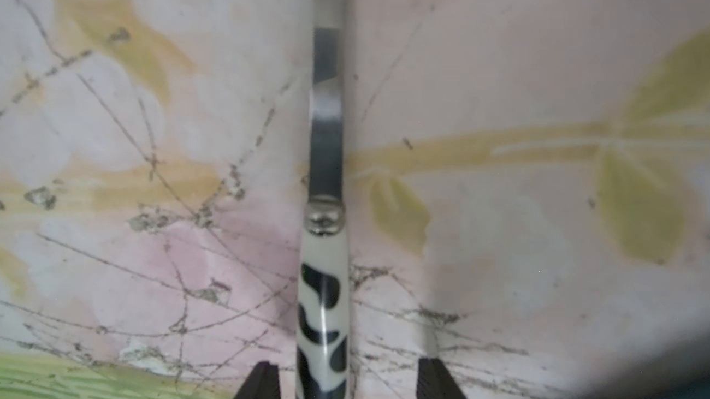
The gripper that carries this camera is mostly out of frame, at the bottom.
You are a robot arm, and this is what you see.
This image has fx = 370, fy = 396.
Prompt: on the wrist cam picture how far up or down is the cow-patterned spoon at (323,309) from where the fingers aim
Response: up 3 cm

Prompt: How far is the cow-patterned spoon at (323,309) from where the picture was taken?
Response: 8 cm

